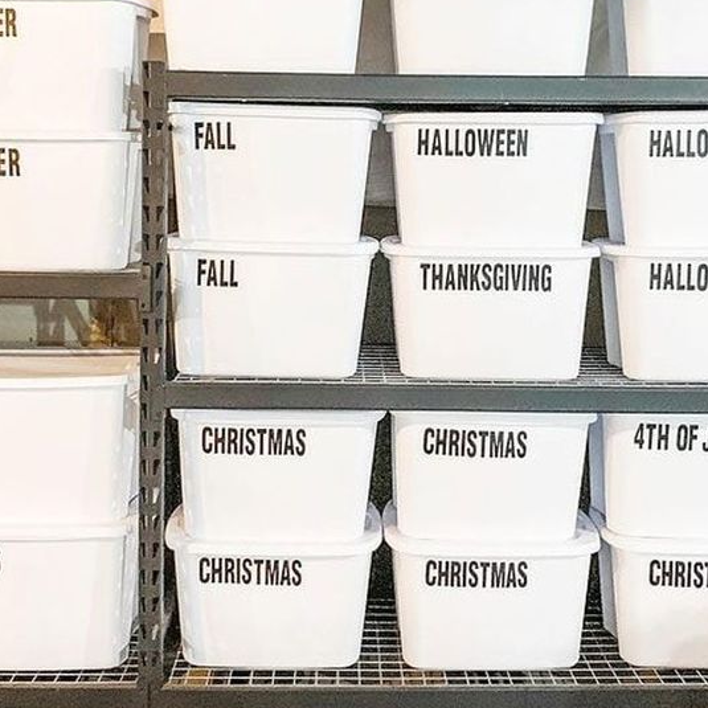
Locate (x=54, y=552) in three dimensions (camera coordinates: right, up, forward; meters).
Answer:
(-0.64, -0.42, 2.16)

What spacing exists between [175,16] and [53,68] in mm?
272

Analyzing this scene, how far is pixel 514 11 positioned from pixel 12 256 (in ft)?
3.73

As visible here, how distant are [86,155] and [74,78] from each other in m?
0.16

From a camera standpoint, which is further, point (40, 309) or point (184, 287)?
point (40, 309)

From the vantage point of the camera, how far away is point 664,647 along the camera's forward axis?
2.21m

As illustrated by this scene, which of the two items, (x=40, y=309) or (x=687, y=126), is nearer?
(x=687, y=126)

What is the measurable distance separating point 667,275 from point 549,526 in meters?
0.59

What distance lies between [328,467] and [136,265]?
608mm

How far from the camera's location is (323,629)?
7.18ft

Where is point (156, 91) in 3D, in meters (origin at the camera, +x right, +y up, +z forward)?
(-0.38, 0.51, 1.95)

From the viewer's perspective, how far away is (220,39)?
6.54 ft

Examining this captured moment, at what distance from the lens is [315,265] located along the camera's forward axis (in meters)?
2.05

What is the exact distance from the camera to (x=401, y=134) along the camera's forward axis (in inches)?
80.6

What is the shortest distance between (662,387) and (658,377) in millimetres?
38

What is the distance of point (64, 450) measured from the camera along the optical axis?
2.14 m

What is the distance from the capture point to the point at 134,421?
7.19 feet

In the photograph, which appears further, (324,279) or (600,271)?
(600,271)

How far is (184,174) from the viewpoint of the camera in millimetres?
2042

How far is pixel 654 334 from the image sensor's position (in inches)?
82.7

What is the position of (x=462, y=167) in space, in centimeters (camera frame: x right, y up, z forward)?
(22, 38, 203)
